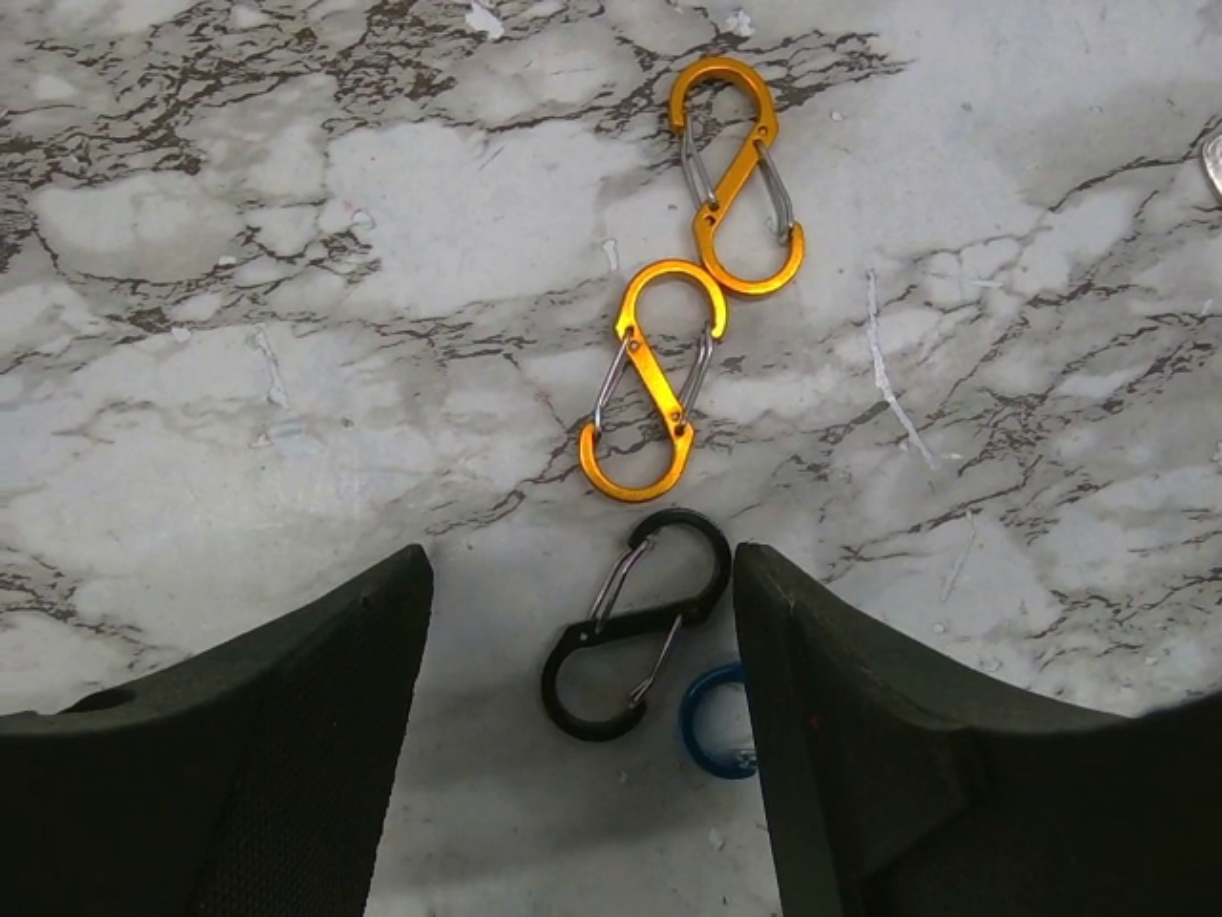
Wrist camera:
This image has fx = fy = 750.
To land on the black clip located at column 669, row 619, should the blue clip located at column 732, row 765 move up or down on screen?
Up.
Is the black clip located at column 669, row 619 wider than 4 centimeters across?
No.
